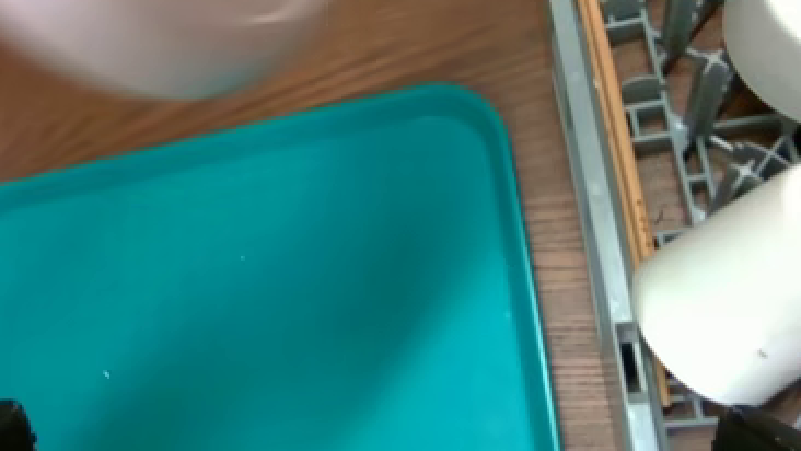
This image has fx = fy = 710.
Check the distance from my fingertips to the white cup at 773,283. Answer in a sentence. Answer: The separation between the fingertips and the white cup at 773,283 measures 8.3 in.
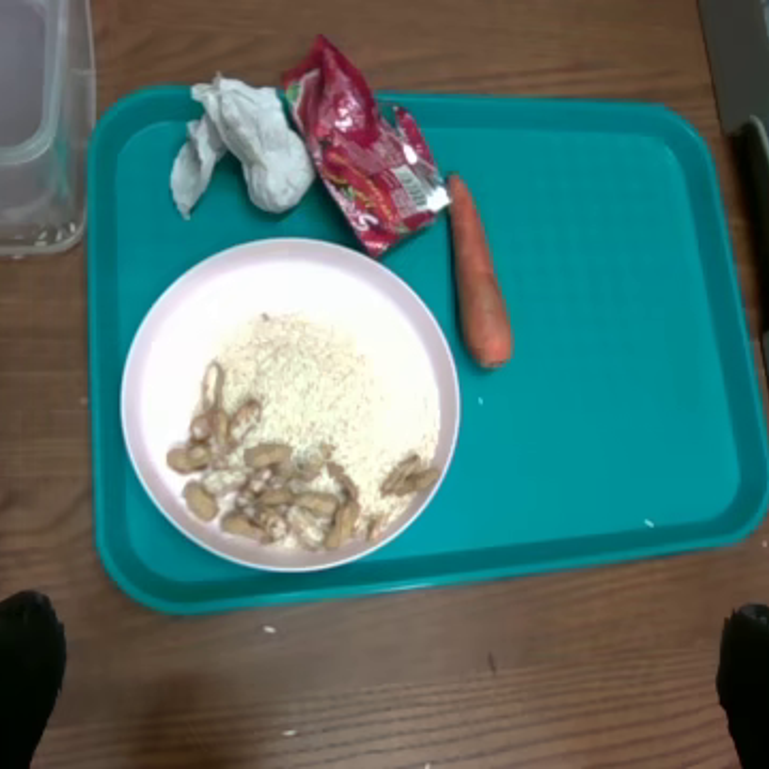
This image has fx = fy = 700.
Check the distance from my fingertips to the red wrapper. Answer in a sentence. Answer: The separation between the fingertips and the red wrapper measures 14.8 in.
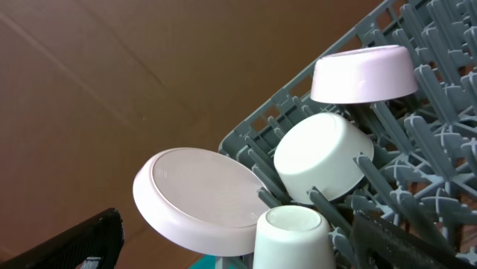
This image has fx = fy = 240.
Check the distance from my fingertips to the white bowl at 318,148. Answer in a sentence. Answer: The separation between the fingertips and the white bowl at 318,148 measures 7.2 in.
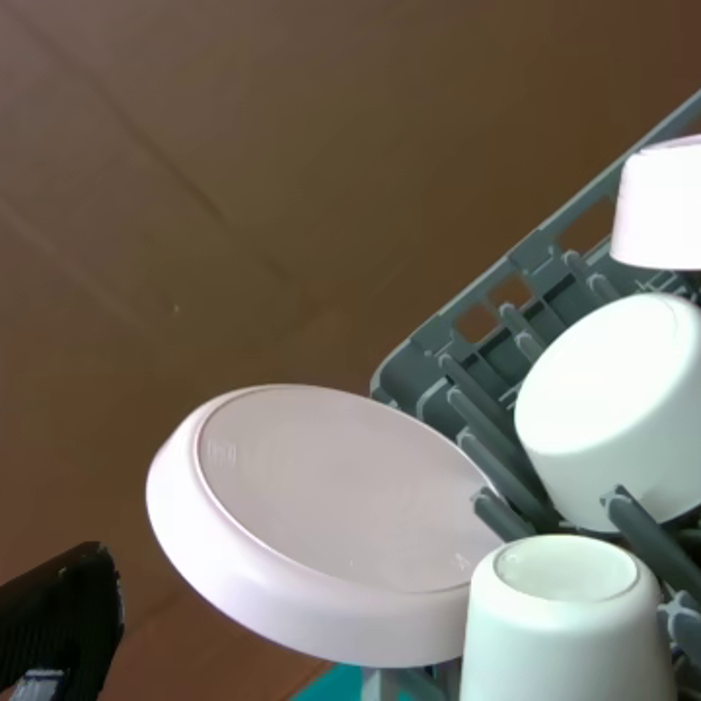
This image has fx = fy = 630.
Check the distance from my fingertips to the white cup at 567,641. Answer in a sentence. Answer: The separation between the fingertips and the white cup at 567,641 measures 3.8 in.
